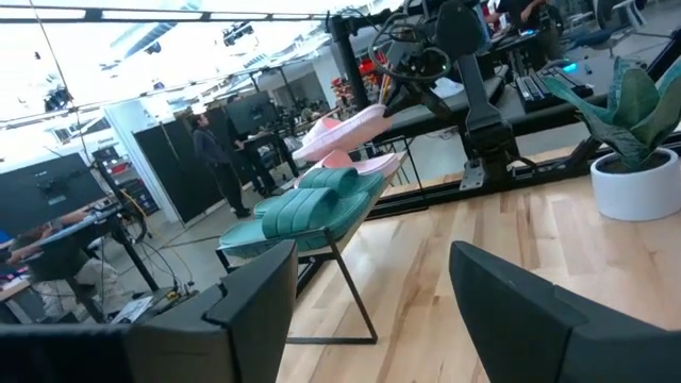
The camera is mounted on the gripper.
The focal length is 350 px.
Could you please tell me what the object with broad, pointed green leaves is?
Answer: A potted plant
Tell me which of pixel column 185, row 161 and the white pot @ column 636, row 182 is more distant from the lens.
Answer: Between pixel column 185, row 161 and the white pot @ column 636, row 182, the object deeper in the scene is pixel column 185, row 161.
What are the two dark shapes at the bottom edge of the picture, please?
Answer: They are the fingers of the gripper.
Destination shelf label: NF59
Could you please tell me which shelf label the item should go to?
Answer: NF59
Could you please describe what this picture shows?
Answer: A tilted view from a gripper shows a wooden tabletop with green and pink slide sandals on a small rack, a potted plant, and a busy workspace with people and monitors behind.
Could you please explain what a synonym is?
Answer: A synonym is a word that has the same or nearly the same meaning as another word.
